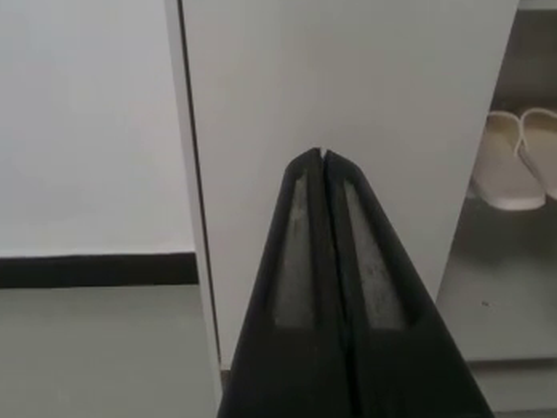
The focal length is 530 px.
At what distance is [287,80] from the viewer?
363 mm

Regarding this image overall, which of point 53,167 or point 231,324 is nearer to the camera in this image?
point 231,324

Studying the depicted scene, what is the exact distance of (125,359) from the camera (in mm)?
754

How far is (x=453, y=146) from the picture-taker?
0.42 metres

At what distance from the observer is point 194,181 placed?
40.2 cm

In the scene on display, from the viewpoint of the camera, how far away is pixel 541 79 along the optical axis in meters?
0.68

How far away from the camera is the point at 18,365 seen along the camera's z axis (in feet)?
2.45

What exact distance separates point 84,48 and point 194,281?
0.39 metres

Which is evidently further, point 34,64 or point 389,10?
point 34,64

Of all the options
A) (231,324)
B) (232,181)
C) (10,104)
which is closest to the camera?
(232,181)

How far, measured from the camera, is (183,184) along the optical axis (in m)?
0.73

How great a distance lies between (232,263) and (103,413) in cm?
37.5

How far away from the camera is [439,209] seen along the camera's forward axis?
45.6 centimetres

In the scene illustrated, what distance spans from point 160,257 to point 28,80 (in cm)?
31.0

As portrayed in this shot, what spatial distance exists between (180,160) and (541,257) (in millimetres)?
514

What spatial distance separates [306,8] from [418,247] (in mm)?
248

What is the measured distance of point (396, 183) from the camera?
17.04 inches

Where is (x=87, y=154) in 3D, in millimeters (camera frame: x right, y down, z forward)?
(-254, -73, 696)

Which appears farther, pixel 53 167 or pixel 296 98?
pixel 53 167

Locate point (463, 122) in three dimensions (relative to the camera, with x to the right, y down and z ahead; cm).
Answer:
(14.2, -6.7, 40.2)

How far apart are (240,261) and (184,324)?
0.36 m

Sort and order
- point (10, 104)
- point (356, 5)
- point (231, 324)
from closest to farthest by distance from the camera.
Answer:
1. point (356, 5)
2. point (231, 324)
3. point (10, 104)

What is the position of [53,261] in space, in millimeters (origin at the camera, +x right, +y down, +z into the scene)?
(-339, 79, 796)
